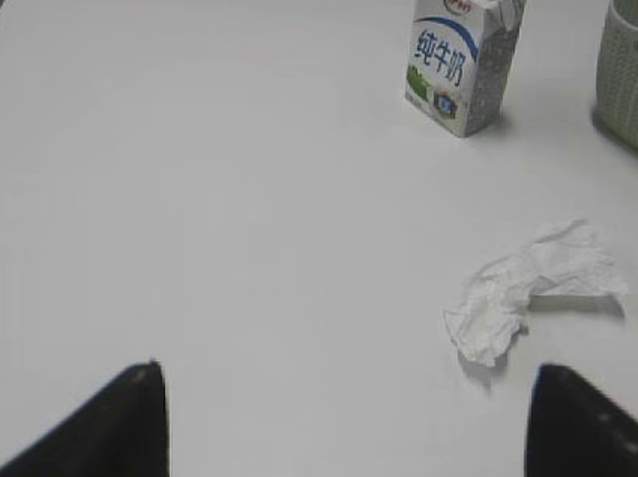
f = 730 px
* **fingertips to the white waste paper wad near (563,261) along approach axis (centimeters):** 29.7
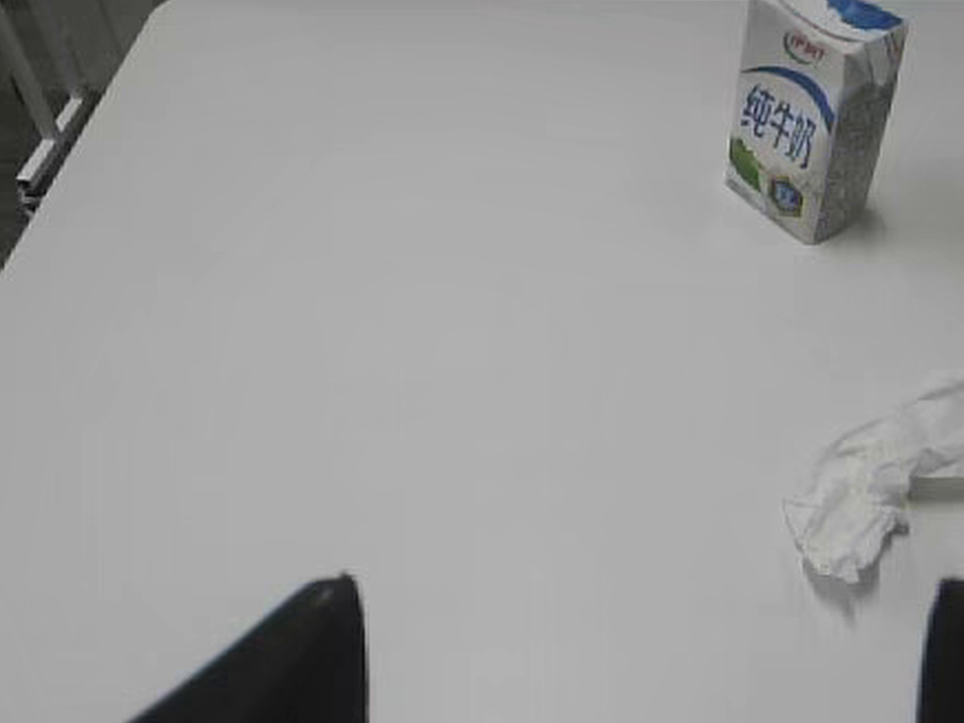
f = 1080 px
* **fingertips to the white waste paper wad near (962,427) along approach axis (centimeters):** 29.6
